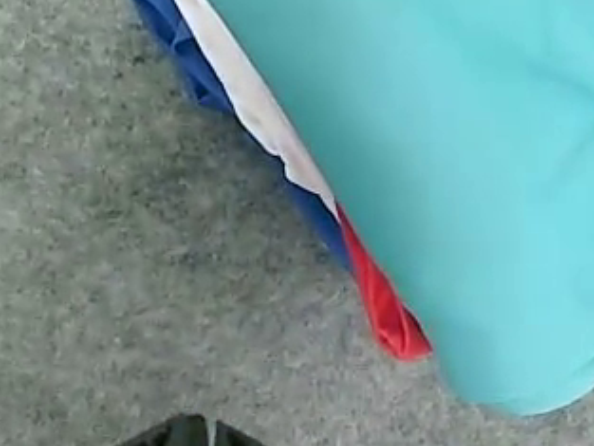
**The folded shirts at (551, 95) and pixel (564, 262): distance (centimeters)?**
4.4

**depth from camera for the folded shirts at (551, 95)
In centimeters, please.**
22.2

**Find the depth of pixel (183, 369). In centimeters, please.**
25.0

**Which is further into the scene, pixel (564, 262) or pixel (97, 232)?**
pixel (97, 232)

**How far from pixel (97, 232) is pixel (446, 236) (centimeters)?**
10.5

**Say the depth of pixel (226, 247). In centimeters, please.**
25.6

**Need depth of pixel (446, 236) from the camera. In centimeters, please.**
19.7

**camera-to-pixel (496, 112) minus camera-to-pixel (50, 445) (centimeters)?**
-3.2

